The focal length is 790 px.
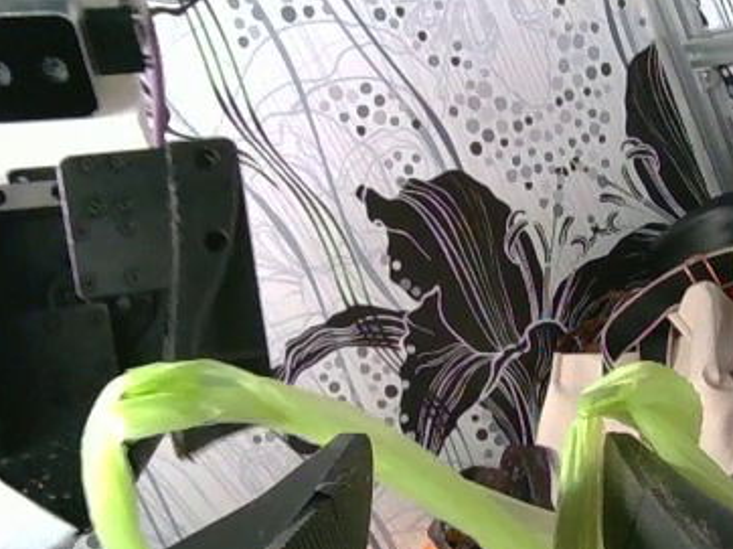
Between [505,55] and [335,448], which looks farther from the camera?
[505,55]

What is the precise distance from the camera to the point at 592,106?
0.899 m

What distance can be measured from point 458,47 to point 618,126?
218 millimetres

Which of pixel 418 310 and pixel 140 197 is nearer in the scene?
pixel 140 197

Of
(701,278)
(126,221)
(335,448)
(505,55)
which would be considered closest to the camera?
(335,448)

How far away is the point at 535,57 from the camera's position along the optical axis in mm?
870

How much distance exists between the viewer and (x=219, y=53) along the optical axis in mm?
786

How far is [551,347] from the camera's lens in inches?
37.07

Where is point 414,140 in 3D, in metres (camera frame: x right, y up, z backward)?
(0.053, 0.140, -0.850)

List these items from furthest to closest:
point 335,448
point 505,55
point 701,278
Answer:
1. point 505,55
2. point 701,278
3. point 335,448

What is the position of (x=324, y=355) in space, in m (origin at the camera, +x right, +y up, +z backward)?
(-0.043, -0.089, -0.868)

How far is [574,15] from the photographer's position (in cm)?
87.3

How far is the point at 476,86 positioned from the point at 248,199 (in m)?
0.270

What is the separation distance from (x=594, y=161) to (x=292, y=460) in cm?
48.8

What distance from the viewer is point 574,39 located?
0.878m

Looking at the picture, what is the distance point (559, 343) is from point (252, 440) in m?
0.380

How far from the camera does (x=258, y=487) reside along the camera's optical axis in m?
0.872

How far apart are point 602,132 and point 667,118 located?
9.2 cm

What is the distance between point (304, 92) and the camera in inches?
32.01

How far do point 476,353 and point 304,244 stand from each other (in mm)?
240

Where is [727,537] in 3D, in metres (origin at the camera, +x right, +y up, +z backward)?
(0.041, -0.030, -0.083)

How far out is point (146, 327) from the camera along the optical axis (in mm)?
265
